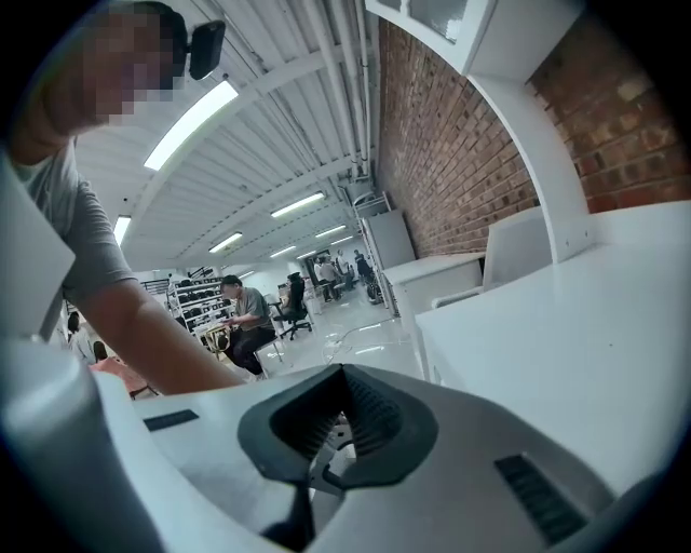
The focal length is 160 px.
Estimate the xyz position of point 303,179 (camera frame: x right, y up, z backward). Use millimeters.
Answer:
(-772, 1906, -2711)

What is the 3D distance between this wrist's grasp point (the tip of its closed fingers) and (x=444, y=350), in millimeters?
136

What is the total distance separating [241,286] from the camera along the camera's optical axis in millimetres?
1655

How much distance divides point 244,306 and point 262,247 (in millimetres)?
3083

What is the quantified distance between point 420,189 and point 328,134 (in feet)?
5.51

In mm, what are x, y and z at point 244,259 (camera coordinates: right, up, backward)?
(-2904, 629, -4245)

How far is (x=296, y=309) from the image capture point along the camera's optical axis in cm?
280.9

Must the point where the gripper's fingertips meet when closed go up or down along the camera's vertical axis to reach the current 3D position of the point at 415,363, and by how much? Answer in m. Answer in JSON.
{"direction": "down", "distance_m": 0.611}

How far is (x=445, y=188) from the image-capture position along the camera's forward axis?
97.0cm

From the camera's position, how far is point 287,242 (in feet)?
13.63

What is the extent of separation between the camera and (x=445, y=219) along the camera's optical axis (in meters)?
1.14

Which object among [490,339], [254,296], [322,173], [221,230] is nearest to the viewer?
[490,339]

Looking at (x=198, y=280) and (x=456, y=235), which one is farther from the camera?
(x=198, y=280)

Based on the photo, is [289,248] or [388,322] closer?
[388,322]

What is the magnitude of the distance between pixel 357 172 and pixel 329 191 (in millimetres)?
1221

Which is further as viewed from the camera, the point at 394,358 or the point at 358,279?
the point at 358,279

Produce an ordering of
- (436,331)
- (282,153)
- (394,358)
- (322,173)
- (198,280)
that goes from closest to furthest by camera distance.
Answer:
1. (436,331)
2. (394,358)
3. (282,153)
4. (322,173)
5. (198,280)

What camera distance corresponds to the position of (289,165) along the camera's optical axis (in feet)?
7.64

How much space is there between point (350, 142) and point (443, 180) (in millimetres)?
1471

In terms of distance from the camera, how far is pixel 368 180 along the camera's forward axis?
2.96 meters

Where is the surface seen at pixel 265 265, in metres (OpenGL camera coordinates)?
(-2.254, 0.460, -4.298)

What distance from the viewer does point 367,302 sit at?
3.57m

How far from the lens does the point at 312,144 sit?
2003 mm

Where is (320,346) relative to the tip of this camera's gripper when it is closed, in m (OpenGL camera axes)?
(-0.331, -0.821, -1.994)

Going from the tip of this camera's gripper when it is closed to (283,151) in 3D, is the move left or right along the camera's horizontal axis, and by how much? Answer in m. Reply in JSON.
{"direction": "left", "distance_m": 0.910}

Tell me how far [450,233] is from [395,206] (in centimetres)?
154.6

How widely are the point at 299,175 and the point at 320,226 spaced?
4.928ft
